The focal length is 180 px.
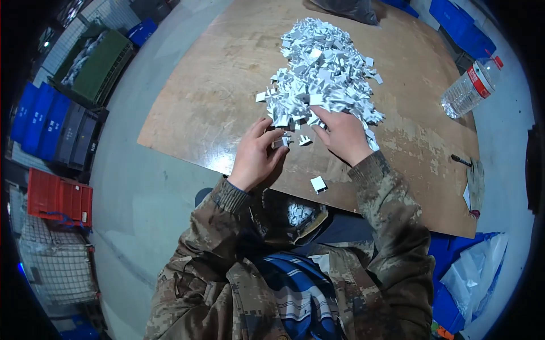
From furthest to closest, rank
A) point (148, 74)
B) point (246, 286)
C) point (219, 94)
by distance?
point (148, 74) > point (219, 94) > point (246, 286)

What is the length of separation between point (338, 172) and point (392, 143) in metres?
0.171

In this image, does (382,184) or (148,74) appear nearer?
(382,184)

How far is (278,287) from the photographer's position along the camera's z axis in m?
0.305

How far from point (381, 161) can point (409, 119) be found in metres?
0.221

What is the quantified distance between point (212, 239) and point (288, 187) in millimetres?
196

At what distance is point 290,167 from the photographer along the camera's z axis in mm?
379

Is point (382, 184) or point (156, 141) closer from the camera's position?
point (382, 184)

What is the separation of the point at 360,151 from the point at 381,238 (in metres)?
0.187

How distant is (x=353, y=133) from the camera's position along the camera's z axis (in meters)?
0.303

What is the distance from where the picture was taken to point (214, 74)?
474 mm

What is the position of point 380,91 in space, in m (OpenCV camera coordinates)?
(0.302, -0.222, 0.391)

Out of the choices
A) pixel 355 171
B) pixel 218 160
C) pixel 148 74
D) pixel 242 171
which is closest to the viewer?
pixel 355 171

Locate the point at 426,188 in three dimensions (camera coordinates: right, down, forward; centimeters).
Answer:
(39.7, 4.9, 32.1)

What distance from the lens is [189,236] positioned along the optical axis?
31.4cm

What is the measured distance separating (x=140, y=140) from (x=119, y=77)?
269.1cm

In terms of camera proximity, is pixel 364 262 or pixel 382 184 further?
pixel 364 262

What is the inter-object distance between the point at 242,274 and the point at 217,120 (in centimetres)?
37.4

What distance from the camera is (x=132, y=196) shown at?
3.908 ft

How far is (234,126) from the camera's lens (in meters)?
0.423

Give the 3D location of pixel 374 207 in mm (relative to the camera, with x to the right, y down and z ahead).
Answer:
(191, 71, 284)

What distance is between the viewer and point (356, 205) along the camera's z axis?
1.126 feet

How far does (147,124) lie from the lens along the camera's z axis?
1.557 ft
